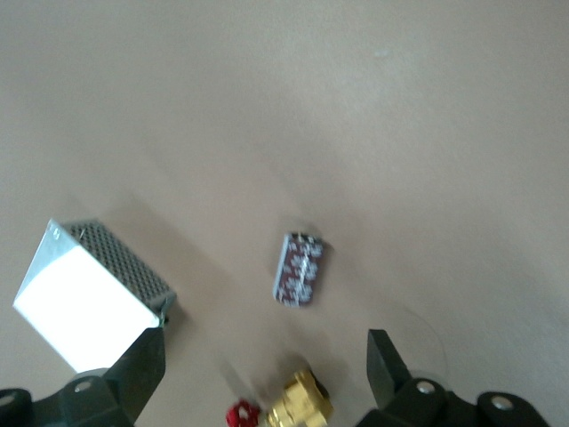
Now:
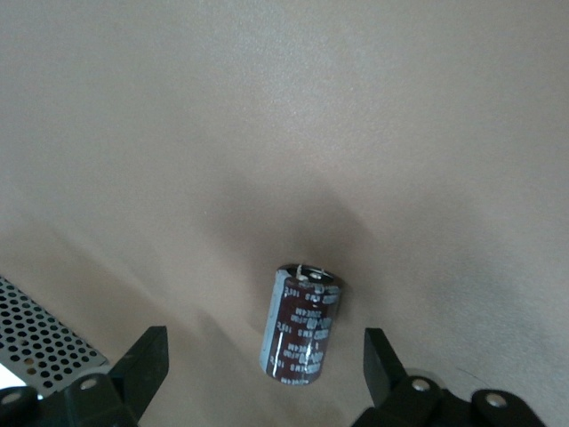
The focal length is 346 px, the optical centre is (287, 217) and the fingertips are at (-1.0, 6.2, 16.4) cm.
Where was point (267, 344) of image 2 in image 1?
[277, 279]
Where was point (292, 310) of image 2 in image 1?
[291, 258]
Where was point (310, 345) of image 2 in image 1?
[303, 282]
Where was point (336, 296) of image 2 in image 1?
[321, 252]
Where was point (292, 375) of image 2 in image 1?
[290, 300]
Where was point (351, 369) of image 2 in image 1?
[334, 305]
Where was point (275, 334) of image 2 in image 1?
[281, 272]
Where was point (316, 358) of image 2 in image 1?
[307, 292]
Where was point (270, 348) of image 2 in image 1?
[278, 281]
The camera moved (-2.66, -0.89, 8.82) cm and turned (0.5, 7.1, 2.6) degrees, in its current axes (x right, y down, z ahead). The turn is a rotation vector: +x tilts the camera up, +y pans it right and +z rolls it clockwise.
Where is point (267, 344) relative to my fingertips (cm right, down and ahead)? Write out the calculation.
Same point in image 1: (277, 279)
Lens distortion: small
With the camera's turn undone = (277, 279) rotated by (-0.5, -7.1, -2.6) degrees = (237, 284)
Disparity in y = 284 - 344 = -60 px
Pixels from centre = 284 - 217 = 67 px
Depth = (focal length * move down - pixels from centre * move ahead) / disparity = (346 * (-0.89) - 67 * 8.82) / (-60) = (-307.94 - 590.94) / (-60) = -898.88 / (-60) = 15.0 cm
Right of the camera = (x - centre x) * depth / focal length = (267 - 287) * 15.0 / 346 = -0.9 cm
Down from the camera = (y - centre y) * depth / focal length = (344 - 217) * 15.0 / 346 = 5.5 cm
From the fingertips = (right, down, depth) - fingertips = (-0.9, 5.5, 15.0) - (-1.0, 6.2, 16.4) = (0.1, -0.7, -1.4) cm
Between the fingers? yes
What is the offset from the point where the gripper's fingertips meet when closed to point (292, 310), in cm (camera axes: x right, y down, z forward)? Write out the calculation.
Same point in image 1: (291, 258)
Lens distortion: small
With the camera's turn undone = (291, 258) rotated by (-0.5, -7.1, -2.6) degrees = (250, 262)
Disparity in y = 262 - 310 = -48 px
Pixels from centre = 262 - 217 = 45 px
Depth = (focal length * move down - pixels from centre * move ahead) / disparity = (346 * (-0.89) - 45 * 8.82) / (-48) = (-307.94 - 396.9) / (-48) = -704.84 / (-48) = 14.7 cm
Right of the camera = (x - centre x) * depth / focal length = (292 - 287) * 14.7 / 346 = 0.2 cm
Down from the camera = (y - centre y) * depth / focal length = (310 - 217) * 14.7 / 346 = 4.0 cm
From the fingertips = (right, down, depth) - fingertips = (0.2, 4.0, 14.7) - (-1.0, 6.2, 16.4) = (1.2, -2.2, -1.7) cm
Between the fingers? no
